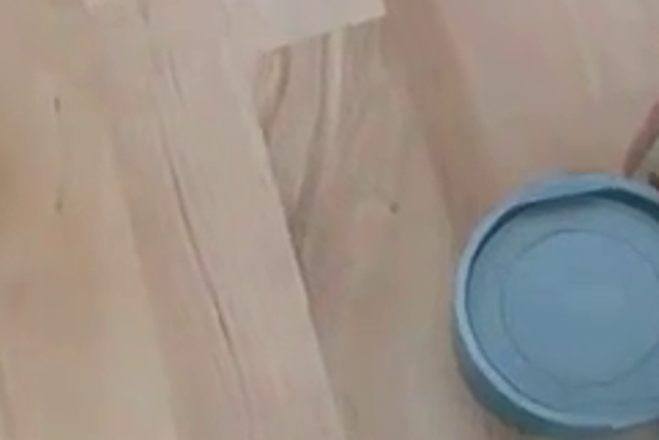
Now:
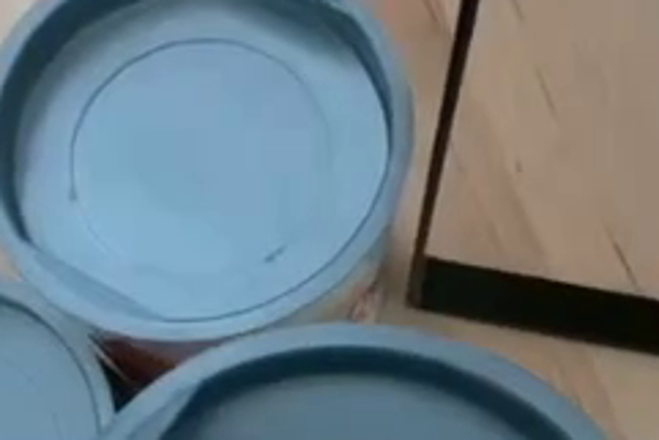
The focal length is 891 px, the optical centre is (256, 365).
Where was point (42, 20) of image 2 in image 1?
out of view
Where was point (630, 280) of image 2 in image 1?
out of view
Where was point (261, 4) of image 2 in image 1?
out of view
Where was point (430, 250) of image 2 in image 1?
out of view
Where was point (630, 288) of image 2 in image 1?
out of view
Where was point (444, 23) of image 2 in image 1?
out of view
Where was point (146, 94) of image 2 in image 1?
out of view
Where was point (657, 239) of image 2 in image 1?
out of view
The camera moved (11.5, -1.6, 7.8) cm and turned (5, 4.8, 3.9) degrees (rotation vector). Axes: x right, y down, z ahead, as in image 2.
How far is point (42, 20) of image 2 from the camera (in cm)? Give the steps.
In image 1: out of view, so can't triangulate
Estimated depth: about 13.3 cm
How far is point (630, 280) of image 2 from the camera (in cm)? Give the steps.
In image 1: out of view, so can't triangulate
Estimated depth: about 17.5 cm
